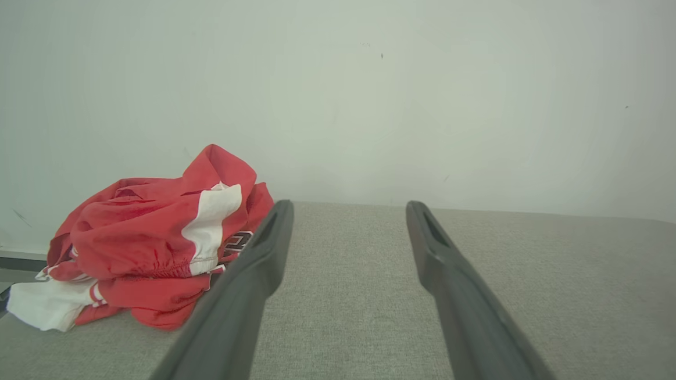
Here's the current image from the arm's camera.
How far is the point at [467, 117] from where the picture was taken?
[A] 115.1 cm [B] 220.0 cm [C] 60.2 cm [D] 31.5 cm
C
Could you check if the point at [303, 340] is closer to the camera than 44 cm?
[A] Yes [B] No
A
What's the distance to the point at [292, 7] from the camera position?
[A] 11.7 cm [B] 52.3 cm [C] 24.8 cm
B
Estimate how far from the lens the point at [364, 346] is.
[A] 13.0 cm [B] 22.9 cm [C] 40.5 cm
B
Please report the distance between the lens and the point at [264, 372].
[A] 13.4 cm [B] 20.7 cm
B
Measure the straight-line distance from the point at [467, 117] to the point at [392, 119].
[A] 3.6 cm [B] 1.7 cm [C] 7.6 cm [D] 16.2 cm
D
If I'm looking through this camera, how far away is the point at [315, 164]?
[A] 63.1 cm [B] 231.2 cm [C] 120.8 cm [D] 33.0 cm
A
